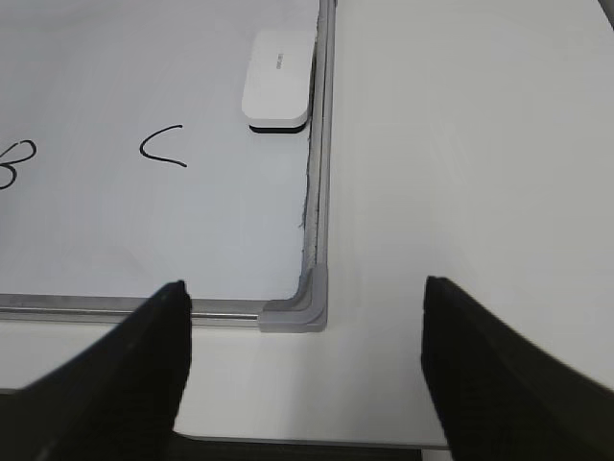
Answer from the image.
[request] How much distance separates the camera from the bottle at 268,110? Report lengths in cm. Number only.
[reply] not visible
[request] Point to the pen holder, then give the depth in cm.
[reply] no pen holder visible
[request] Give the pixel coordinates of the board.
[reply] 230,211
